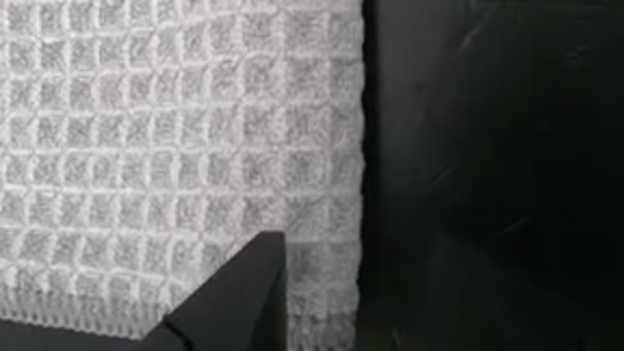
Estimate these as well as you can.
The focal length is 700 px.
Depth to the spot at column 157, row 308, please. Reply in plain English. Close to 5.0 inches.
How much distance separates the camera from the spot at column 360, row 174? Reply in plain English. About 4.8 inches from the camera.
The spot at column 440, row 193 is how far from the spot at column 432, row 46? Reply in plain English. 1.0 inches
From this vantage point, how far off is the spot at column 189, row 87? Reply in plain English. I'd estimate 4.9 inches.
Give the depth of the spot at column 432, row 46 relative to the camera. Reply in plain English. Looks like 4.8 inches.
